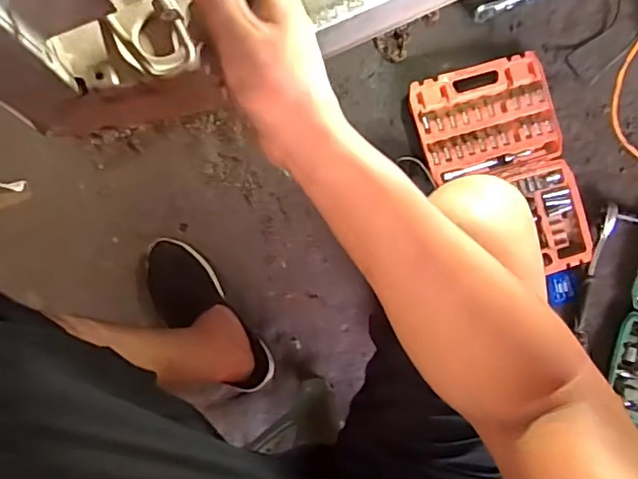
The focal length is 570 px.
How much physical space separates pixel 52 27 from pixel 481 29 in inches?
29.73

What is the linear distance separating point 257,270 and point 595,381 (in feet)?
2.304

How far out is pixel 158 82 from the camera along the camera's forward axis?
50.1 centimetres

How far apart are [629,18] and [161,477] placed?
103.0 cm

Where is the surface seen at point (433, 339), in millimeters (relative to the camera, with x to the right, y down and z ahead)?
(83, 72, 402)

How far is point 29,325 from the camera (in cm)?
58.5

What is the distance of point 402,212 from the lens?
36.7 centimetres

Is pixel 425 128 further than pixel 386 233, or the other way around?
pixel 425 128

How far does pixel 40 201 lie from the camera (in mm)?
1003

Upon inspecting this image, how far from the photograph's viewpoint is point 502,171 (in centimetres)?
98.0

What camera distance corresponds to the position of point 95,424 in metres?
0.500

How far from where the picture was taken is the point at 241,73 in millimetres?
355

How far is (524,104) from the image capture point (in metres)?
0.984

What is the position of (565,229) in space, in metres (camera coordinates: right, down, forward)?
(0.445, -0.018, 0.978)

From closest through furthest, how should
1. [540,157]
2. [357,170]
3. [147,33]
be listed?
[357,170], [147,33], [540,157]

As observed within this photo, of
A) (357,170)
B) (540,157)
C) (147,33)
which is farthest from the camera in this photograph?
(540,157)

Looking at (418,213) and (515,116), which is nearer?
(418,213)

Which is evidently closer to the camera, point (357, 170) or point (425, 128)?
point (357, 170)

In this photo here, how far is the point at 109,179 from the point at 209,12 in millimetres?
714

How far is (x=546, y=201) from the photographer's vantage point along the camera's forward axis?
0.993 m

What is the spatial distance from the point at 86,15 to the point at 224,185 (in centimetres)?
55.3

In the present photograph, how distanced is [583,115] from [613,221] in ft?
0.649

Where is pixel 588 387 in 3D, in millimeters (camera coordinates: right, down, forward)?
(186, 102, 367)
